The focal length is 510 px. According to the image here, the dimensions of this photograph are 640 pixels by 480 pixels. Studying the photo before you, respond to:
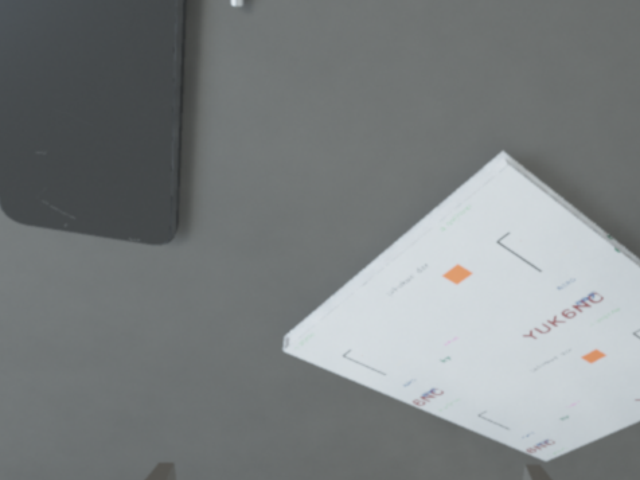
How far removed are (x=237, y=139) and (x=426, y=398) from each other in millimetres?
209

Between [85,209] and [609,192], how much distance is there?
229mm

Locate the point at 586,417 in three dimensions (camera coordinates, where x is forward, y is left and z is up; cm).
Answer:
(33.7, -18.0, -11.9)

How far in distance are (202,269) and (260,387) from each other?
0.371 ft

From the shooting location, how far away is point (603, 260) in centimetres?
23.4

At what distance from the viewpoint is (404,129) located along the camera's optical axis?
20.1 centimetres

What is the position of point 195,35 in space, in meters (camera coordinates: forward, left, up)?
(0.179, 0.043, 0.071)

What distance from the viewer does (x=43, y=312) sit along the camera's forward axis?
0.948 feet

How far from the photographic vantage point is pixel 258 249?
25.1cm

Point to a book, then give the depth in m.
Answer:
(521, 322), 0.268 m

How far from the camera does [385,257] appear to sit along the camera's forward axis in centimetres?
25.0

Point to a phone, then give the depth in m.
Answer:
[73, 53], 0.177 m

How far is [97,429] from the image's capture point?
38.1 cm

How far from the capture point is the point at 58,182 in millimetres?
216

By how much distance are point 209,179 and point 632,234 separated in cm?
19.9

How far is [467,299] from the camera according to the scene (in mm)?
256
